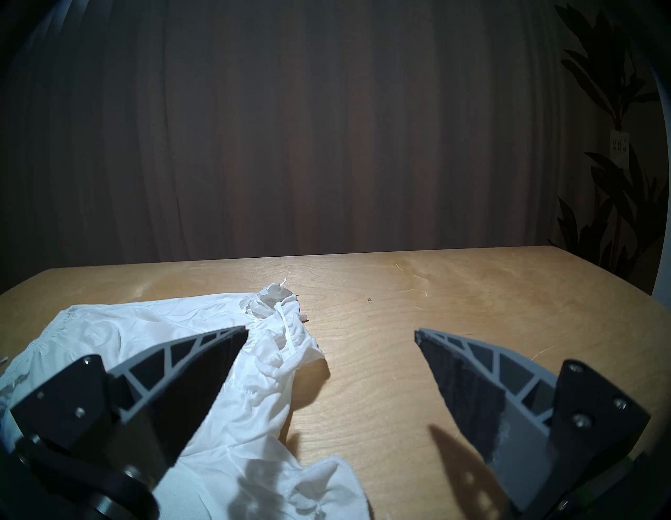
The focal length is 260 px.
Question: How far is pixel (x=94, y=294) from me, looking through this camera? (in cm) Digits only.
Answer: 26.7

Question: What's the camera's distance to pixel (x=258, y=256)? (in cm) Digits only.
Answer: 103.4

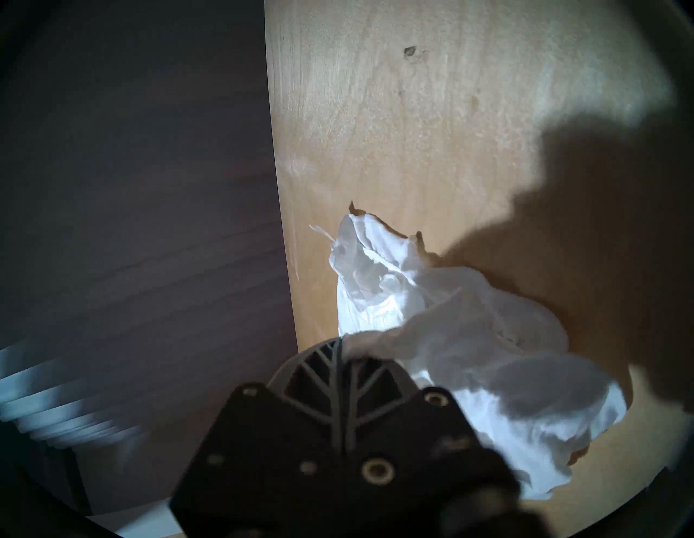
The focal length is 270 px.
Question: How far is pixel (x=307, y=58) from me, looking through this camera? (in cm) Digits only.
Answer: 15.9

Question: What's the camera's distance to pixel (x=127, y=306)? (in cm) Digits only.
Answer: 92.0

